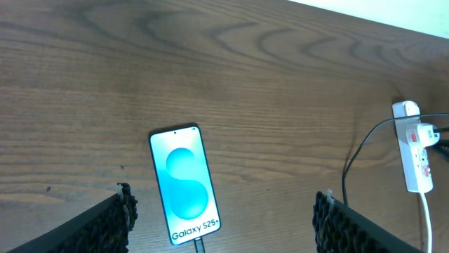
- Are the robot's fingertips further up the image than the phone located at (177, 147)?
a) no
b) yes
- a
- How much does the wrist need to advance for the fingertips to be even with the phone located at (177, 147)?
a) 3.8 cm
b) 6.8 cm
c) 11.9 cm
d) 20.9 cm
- d
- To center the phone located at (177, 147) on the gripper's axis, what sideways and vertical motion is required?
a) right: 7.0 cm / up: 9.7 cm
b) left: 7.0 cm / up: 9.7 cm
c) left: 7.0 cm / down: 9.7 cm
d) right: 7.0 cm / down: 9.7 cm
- c
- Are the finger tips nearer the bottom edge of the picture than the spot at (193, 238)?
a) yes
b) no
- b
